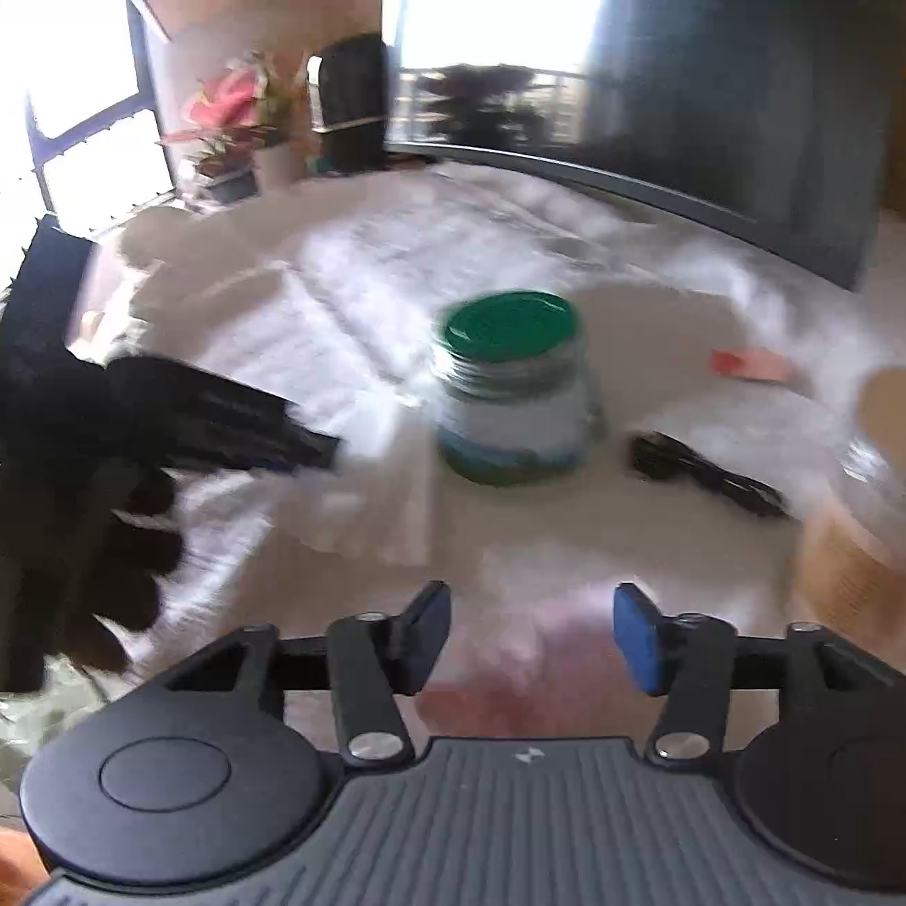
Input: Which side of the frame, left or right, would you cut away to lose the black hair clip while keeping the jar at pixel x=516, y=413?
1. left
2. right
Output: 2
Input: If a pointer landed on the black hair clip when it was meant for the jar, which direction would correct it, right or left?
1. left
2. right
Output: 1
